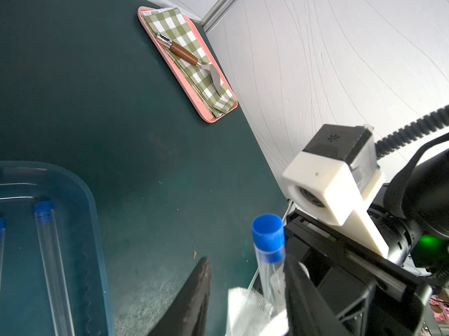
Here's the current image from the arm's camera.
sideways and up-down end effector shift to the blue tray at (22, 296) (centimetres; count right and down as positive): (-22.7, 11.3)
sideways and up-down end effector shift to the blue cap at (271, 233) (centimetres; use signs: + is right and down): (1.1, -2.1)
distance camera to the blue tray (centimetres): 19.1
